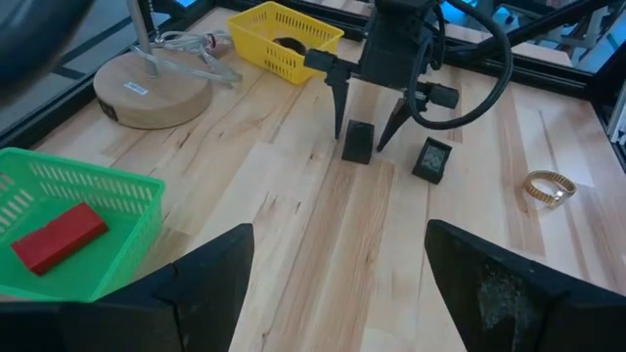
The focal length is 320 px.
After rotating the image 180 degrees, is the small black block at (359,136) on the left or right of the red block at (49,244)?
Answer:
left
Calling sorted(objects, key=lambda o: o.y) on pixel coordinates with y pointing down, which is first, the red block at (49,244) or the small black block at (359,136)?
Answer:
the small black block
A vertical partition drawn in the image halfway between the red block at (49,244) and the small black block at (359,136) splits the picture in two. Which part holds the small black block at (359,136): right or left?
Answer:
right
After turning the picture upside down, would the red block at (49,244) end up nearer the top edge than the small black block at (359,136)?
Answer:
yes
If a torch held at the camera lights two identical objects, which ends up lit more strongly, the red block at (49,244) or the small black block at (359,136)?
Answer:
the red block
